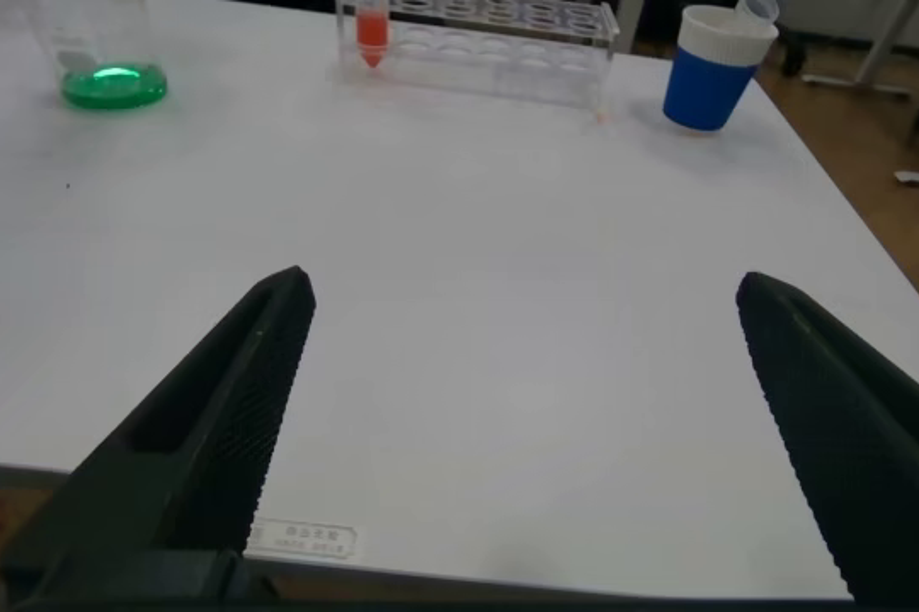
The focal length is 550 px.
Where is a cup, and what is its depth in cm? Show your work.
Pixel: (720, 48)
Edge pixels: (674, 60), (751, 77)
Size in pixels = √((751 − 674)² + (77 − 60)²) = 79 px
Real size ≈ 6.4 cm
Distance from the camera = focal length × real size / size in pixels = 550 × 6.4 / 79 = 44.6 cm
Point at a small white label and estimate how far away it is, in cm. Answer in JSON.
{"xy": [320, 541], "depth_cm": 21.5}
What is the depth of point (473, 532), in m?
0.224
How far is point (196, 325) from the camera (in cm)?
28.3
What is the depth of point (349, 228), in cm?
35.3
